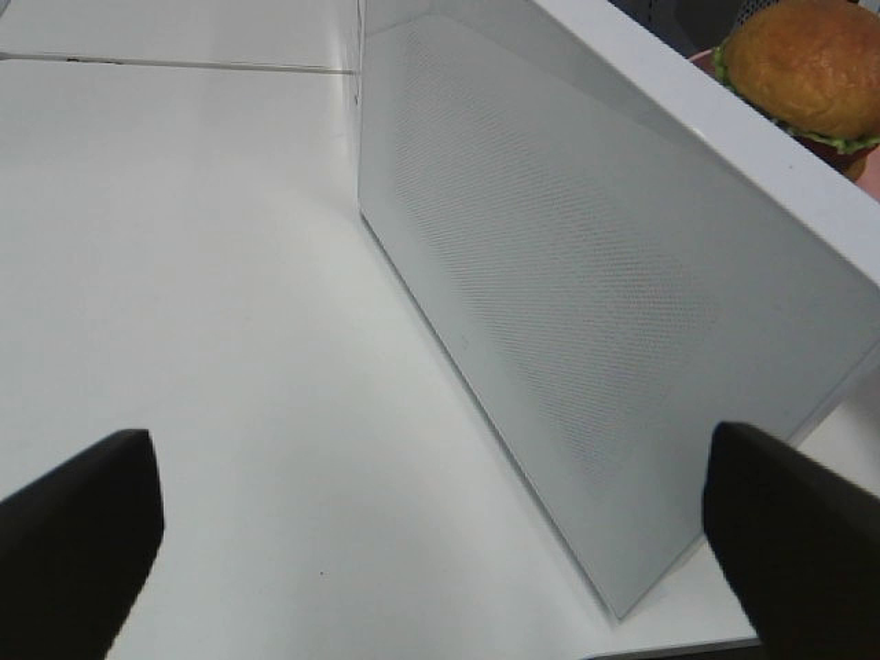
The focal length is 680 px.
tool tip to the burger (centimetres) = 40.4
